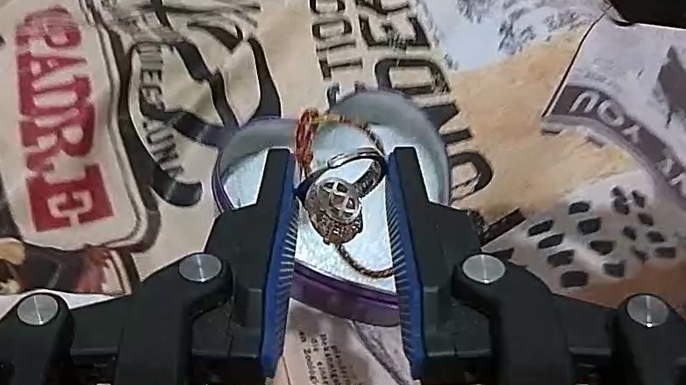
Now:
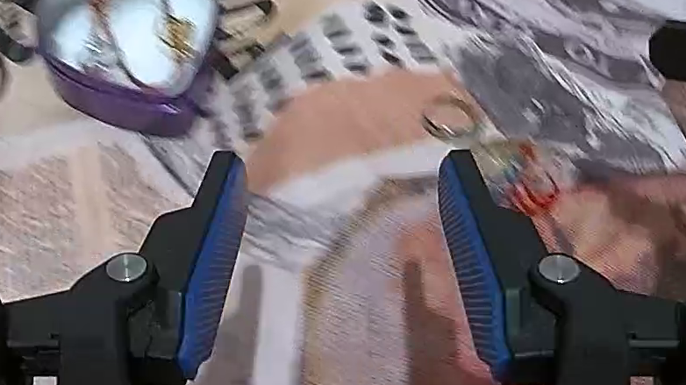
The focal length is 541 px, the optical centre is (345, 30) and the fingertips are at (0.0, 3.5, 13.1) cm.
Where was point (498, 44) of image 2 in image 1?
out of view
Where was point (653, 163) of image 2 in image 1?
out of view
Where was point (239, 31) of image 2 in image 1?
[455, 195]
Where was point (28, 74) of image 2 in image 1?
[186, 218]
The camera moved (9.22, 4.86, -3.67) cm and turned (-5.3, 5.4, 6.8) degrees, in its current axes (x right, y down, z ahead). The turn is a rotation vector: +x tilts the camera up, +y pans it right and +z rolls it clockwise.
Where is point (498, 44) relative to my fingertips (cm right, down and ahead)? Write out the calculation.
Match in image 1: out of view, so can't triangulate
Depth by eye ≈ 25.7 cm
Right of the camera ≈ 7.5 cm
Down from the camera ≈ 0.7 cm
Offset = (right, down, depth) - fingertips = (7.5, 0.7, 25.7) - (0.0, 3.5, 13.1) = (7.5, -2.8, 12.6) cm
Is that point where the fingertips would close? no
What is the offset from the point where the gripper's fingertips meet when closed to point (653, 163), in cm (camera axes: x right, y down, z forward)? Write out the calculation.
Match in image 1: out of view, so can't triangulate
Depth by eye ≈ 18.7 cm
Right of the camera ≈ 12.4 cm
Down from the camera ≈ 5.4 cm
Offset = (right, down, depth) - fingertips = (12.4, 5.4, 18.7) - (0.0, 3.5, 13.1) = (12.4, 1.9, 5.6) cm
Is that point where the fingertips would close? no
